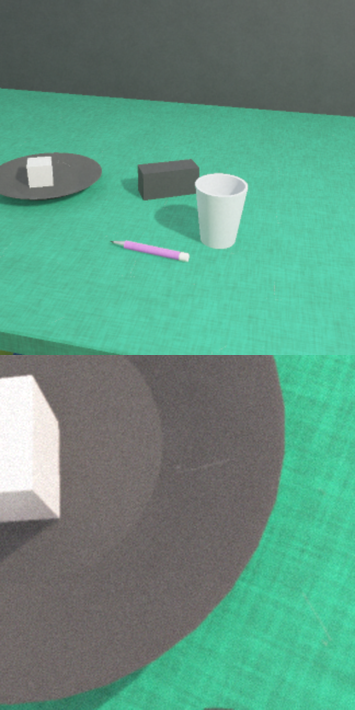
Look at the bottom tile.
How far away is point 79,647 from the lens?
0.170 meters

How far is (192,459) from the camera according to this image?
0.190 meters

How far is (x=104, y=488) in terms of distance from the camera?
19.3 cm

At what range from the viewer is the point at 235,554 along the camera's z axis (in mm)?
171

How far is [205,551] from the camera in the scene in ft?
0.576

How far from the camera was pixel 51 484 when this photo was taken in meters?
0.181

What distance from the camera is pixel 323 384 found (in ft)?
0.670
